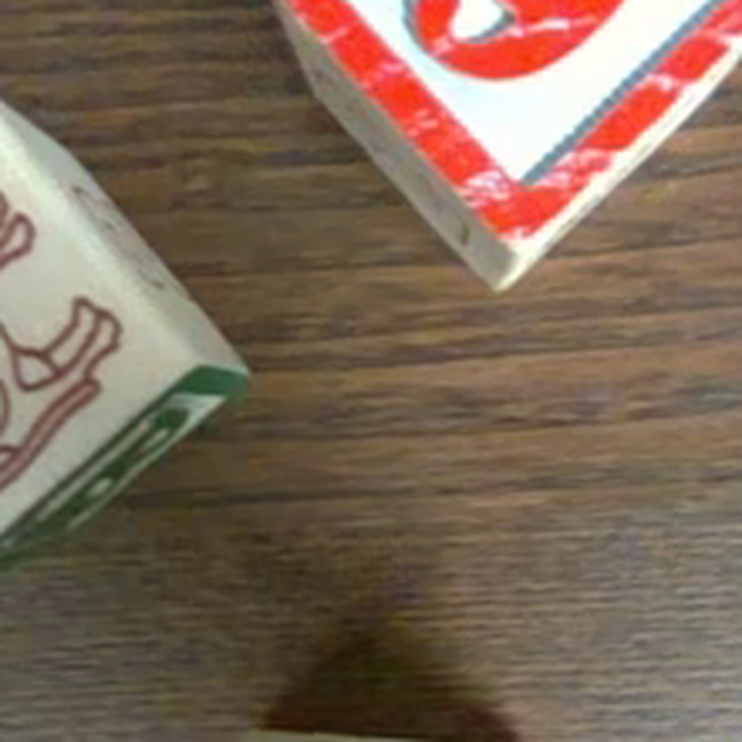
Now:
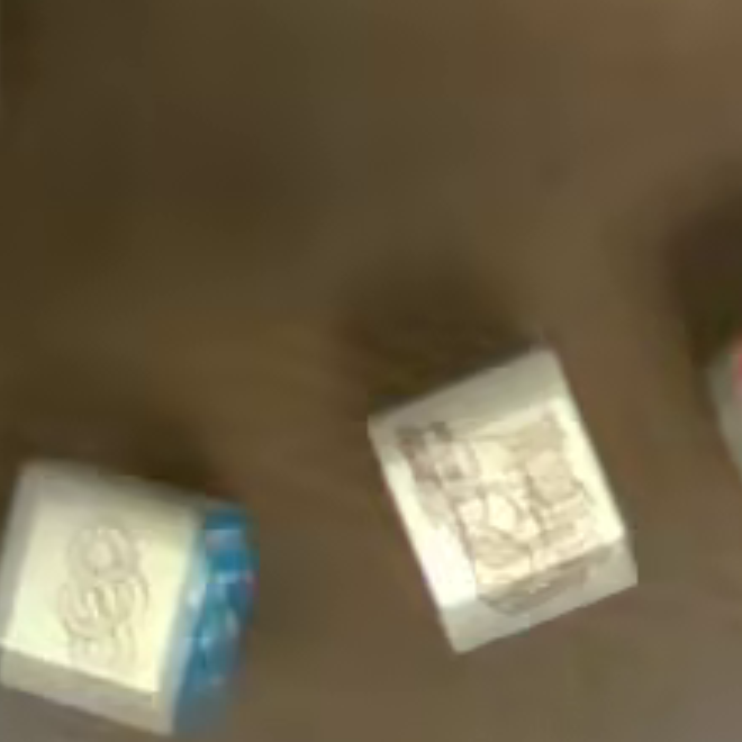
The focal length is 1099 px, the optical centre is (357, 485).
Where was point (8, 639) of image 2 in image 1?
out of view
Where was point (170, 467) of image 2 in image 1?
out of view
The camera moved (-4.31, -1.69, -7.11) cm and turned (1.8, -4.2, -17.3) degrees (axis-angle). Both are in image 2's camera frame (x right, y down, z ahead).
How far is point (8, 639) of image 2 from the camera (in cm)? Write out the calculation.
Same point in image 1: out of view, so can't triangulate
Depth by eye ~ 17.5 cm
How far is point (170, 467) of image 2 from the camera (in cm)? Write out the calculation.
Same point in image 1: out of view, so can't triangulate
Depth by eye ~ 20.2 cm
